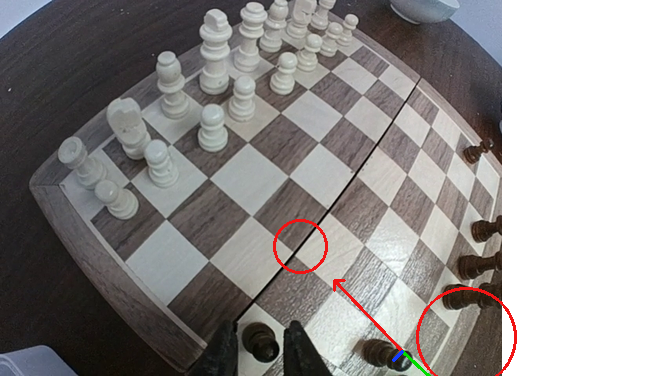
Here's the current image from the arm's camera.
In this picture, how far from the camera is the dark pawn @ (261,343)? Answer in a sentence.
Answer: In camera coordinates, the dark pawn @ (261,343) has a depth of 0.099 m.
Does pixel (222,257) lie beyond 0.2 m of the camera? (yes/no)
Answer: No
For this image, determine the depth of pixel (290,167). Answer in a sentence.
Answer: Relative to the camera, pixel (290,167) sits at a depth of 0.145 m.
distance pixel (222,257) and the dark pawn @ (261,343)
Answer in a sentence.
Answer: The distance of pixel (222,257) from the dark pawn @ (261,343) is about 0.045 m.
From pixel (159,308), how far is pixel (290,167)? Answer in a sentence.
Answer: A straight line from pixel (159,308) to pixel (290,167) would be 0.100 m long.
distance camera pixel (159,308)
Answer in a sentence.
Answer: Judging by eye, pixel (159,308) is 0.111 m from the camera.
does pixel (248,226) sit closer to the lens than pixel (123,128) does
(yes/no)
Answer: No
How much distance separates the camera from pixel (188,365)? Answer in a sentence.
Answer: Pixel (188,365) is at a depth of 0.104 m.
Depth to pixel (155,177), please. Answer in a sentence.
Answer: From the viewpoint of this photo, pixel (155,177) is 0.124 m away.
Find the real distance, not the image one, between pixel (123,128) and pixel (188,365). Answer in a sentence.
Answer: A straight line from pixel (123,128) to pixel (188,365) would be 0.115 m long.
